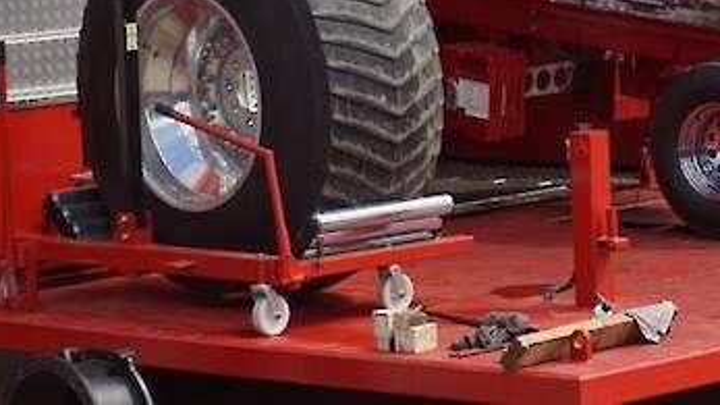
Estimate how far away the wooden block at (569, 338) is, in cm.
768.0
